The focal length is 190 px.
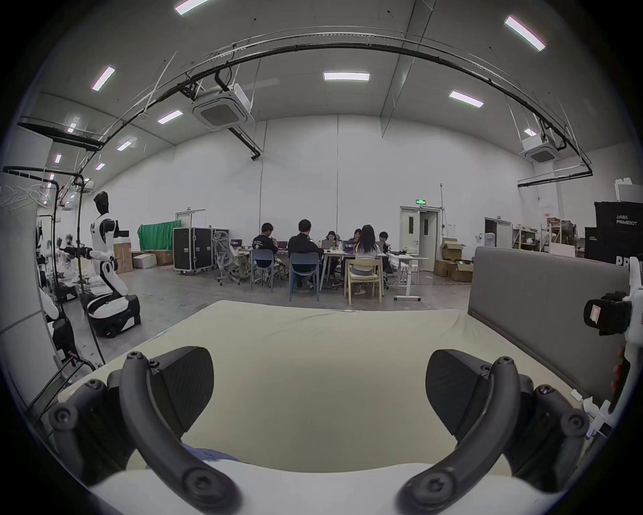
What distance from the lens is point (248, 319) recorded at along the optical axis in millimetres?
1152

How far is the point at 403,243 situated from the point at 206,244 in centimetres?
620.2

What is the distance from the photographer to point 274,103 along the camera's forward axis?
473.5 cm

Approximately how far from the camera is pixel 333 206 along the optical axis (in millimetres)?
5878

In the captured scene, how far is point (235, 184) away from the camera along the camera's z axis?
6.07 meters

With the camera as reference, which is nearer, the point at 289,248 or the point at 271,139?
the point at 289,248

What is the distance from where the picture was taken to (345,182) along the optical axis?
5759 millimetres

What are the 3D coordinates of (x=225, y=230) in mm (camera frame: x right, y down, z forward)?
(-3430, -986, 6219)

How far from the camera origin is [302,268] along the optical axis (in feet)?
10.01

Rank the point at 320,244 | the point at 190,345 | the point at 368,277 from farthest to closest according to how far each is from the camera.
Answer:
the point at 320,244, the point at 368,277, the point at 190,345

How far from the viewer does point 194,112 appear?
220.2cm

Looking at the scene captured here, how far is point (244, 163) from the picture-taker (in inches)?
234.72

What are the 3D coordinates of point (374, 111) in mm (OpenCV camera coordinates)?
(1808, -5055, 5108)

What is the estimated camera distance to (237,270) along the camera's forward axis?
4190mm

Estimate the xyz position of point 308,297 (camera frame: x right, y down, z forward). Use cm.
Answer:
(-22.0, 67.5, 326.2)

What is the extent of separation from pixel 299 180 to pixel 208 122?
356.7 cm

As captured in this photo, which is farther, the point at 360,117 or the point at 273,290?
the point at 360,117

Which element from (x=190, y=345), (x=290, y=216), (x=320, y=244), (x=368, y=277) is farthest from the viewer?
(x=290, y=216)

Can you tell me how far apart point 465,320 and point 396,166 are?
5.88 m

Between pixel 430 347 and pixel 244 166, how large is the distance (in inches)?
283.39

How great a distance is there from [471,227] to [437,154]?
114.10 inches

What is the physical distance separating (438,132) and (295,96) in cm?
520.8
